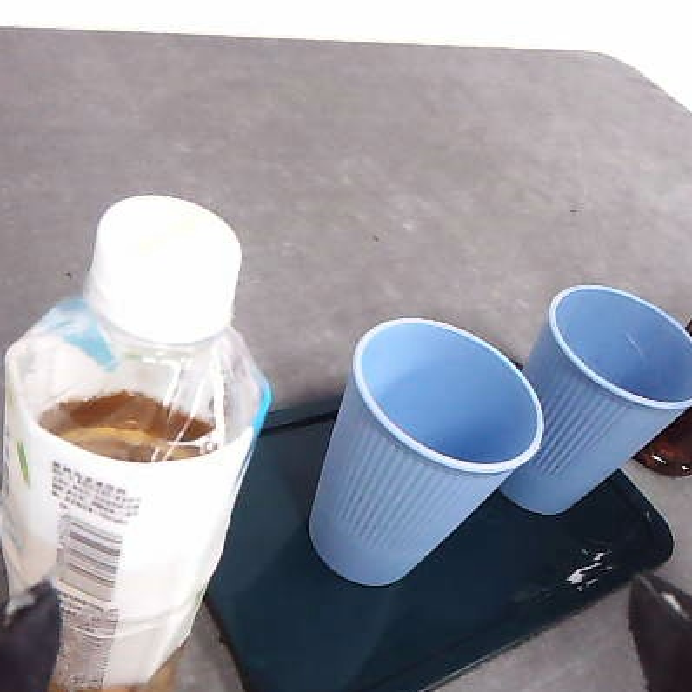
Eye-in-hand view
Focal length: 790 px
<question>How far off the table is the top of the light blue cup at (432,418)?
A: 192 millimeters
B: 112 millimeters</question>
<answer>B</answer>
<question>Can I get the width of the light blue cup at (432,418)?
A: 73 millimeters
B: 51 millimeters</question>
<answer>A</answer>
